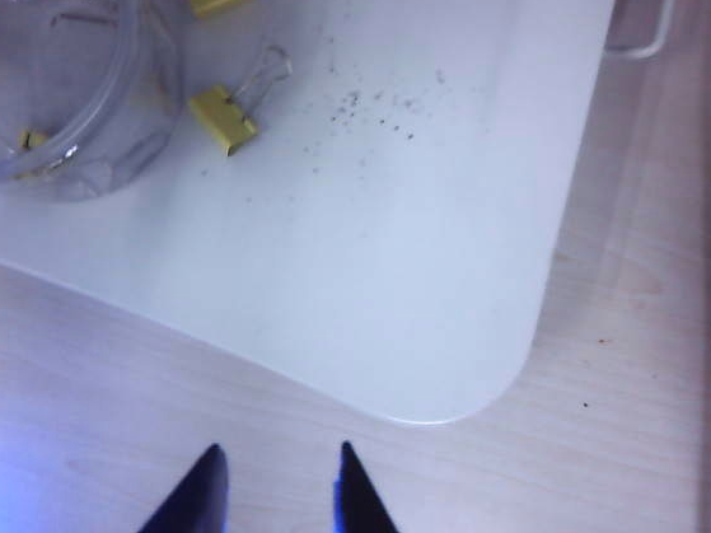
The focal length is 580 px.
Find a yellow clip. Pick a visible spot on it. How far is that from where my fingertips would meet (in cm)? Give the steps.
Where the fingertips would meet: pixel (286, 451), depth ≈ 9.6 cm
Yellow clip: pixel (213, 106), depth ≈ 23.5 cm
Ahead = object depth - fingertip depth = 23.5 - 9.6 = 13.9 cm
Right of the fingertips ≈ -4.3 cm
Down from the fingertips ≈ -8.6 cm
Straight-line distance = √(ahead² + right² + down²) = √(13.9² + (-4.3)² + (-8.6)²) = 16.9 cm
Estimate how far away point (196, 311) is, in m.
0.237
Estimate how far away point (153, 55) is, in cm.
23.9
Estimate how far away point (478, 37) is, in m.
0.247
